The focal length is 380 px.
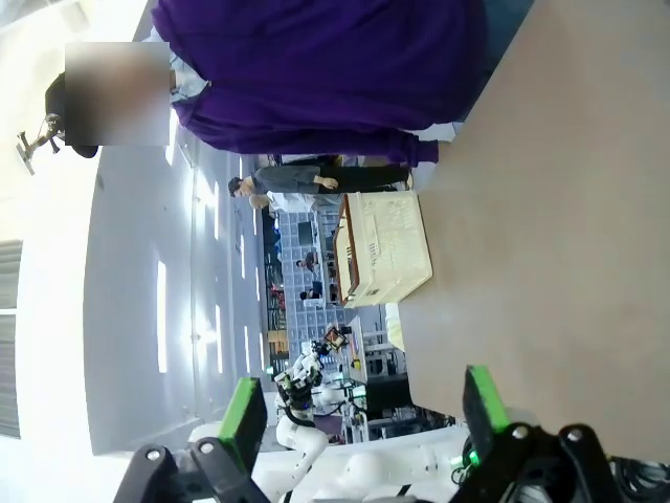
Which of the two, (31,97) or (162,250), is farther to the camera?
(162,250)

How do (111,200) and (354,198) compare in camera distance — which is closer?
(354,198)

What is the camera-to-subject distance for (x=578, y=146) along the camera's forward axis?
381mm

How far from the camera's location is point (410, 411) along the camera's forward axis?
10.543ft

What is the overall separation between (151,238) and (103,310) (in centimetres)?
110.3

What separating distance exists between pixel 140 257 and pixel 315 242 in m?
3.064

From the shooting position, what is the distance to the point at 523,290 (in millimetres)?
535

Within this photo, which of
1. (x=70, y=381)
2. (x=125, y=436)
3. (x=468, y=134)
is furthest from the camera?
(x=125, y=436)

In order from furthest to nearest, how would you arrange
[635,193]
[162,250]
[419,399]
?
[162,250], [419,399], [635,193]

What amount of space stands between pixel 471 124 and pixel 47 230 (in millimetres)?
2556

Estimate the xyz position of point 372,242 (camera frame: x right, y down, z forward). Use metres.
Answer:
(0.078, -0.042, 0.916)

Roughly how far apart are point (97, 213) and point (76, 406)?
4.094 feet

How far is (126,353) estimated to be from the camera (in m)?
2.382

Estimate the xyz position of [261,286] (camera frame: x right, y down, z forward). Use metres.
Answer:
(-1.172, 0.396, 5.549)

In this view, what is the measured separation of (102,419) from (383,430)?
2299 mm

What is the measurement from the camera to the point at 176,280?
362.9 centimetres

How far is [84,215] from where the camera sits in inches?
80.26

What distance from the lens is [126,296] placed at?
2.511m

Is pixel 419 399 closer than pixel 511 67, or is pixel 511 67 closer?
pixel 511 67

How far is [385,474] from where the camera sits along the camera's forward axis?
903 mm

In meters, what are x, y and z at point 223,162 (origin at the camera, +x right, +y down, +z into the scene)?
(-1.788, -1.485, 5.517)

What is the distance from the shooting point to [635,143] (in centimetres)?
28.8

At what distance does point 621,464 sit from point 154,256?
136.79 inches
